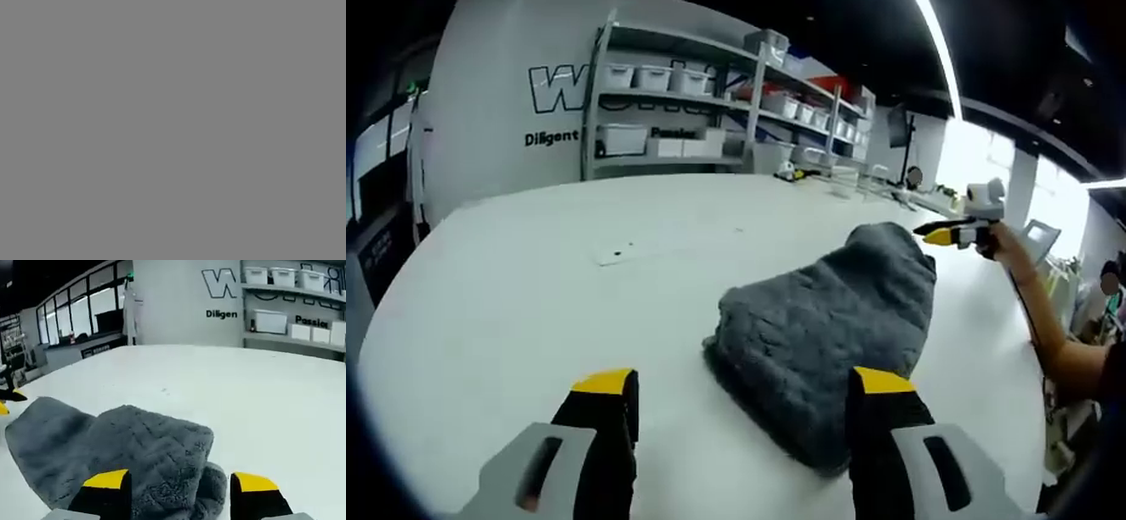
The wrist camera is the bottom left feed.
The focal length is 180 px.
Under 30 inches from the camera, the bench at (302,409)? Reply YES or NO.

YES

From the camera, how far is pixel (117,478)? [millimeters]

It's 93 millimeters away.

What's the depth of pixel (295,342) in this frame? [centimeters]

That's 156.8 centimeters.

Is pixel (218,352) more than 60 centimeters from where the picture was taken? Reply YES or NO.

YES

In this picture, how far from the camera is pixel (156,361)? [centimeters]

Looks like 73.1 centimeters.

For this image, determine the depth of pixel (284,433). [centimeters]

Pixel (284,433) sits about 25.0 centimeters away.

